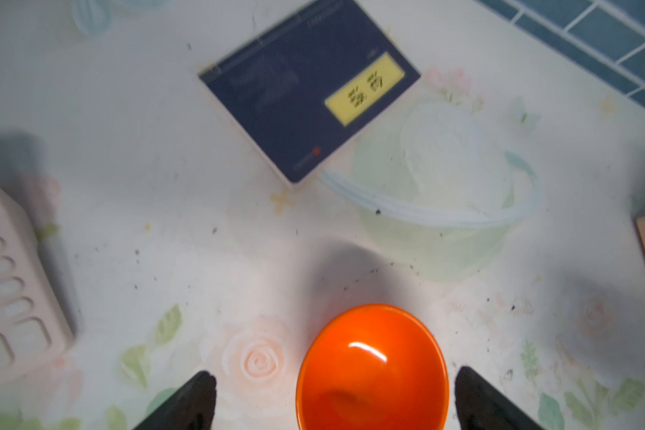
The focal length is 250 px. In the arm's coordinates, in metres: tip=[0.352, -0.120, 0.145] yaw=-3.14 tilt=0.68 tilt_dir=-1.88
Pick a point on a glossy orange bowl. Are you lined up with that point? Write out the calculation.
Glossy orange bowl: at (372, 381)
Going straight down, the gripper lands at: (299, 315)
Offset right in the image: about 0.060 m
Offset up in the image: about -0.050 m
Image right, in the arm's axes = (cos(yaw), sin(yaw)) = (cos(-3.14), sin(-3.14)) = (-1.000, -0.002)
Image up, in the arm's axes = (-sin(yaw), cos(yaw)) = (0.002, -1.000)
Move = offset right * image right + offset up * image up = 0.060 * (-1.000, -0.002) + (-0.050) * (0.002, -1.000) = (-0.060, 0.050) m
New position = tip + move = (0.352, -0.120) + (-0.060, 0.050) = (0.292, -0.070) m
Length of the move = sqrt((-0.060)^2 + 0.050^2) = 0.078 m
Lined up (within 0.02 m)? 0.078 >= 0.02, so no
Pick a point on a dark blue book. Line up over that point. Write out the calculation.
Dark blue book: at (310, 80)
Going straight down, the gripper lands at: (299, 315)
Offset right in the image: about 0.004 m
Offset up in the image: about 0.209 m
Image right, in the arm's axes = (cos(yaw), sin(yaw)) = (cos(-3.14), sin(-3.14)) = (-1.000, -0.002)
Image up, in the arm's axes = (-sin(yaw), cos(yaw)) = (0.002, -1.000)
Move = offset right * image right + offset up * image up = 0.004 * (-1.000, -0.002) + 0.209 * (0.002, -1.000) = (-0.004, -0.209) m
New position = tip + move = (0.352, -0.120) + (-0.004, -0.209) = (0.348, -0.329) m
Length of the move = sqrt((-0.004)^2 + (-0.209)^2) = 0.209 m
Lined up before the move (within 0.02 m)? 0.209 >= 0.02, so no
